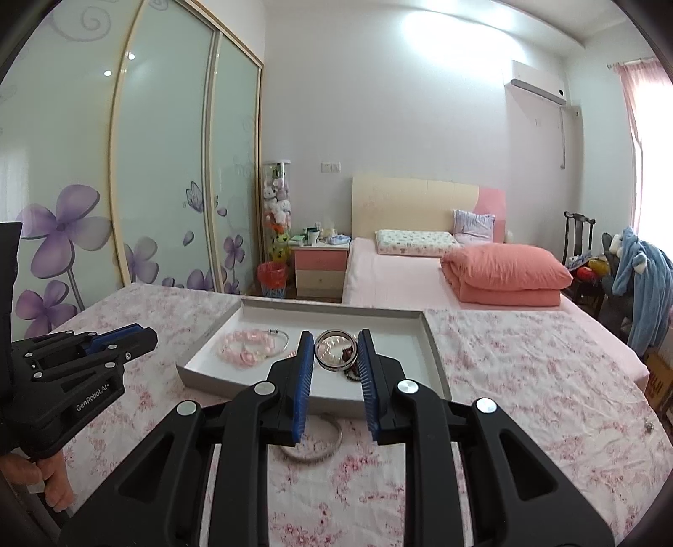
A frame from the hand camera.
Checking the spot at pixel x=154, y=301 against the spot at pixel x=419, y=170, the farther from the camera turns out to be the spot at pixel x=419, y=170.
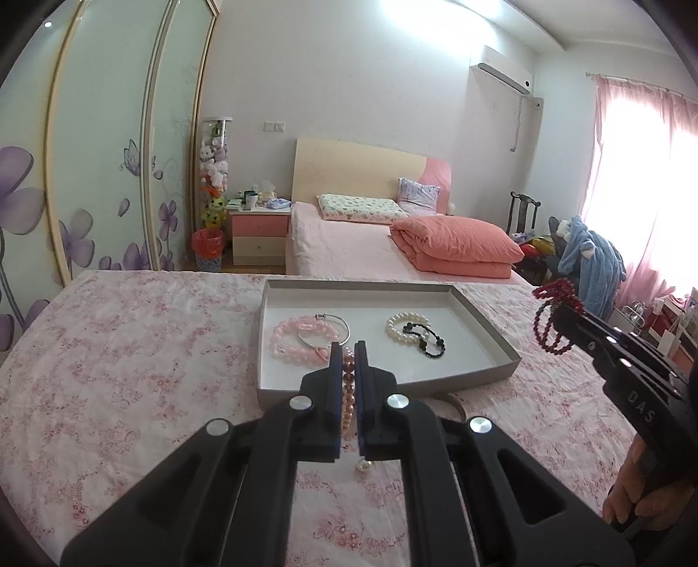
Checking the spot at pixel x=432, y=83 against the spot at pixel x=234, y=357, the farther from the camera turns out to be the spot at pixel x=432, y=83.
